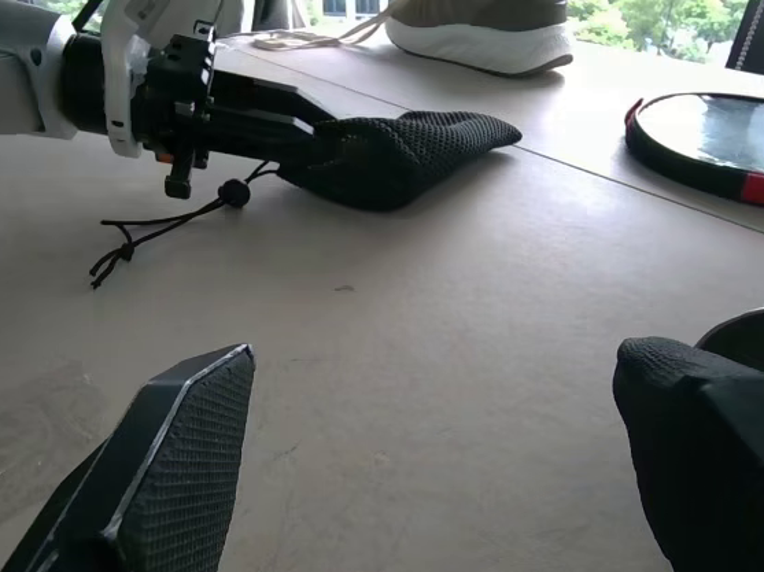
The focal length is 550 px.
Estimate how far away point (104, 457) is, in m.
0.064
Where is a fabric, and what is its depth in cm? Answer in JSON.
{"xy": [372, 163], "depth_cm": 30.1}
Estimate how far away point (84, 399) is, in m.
0.194
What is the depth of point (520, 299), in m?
0.246
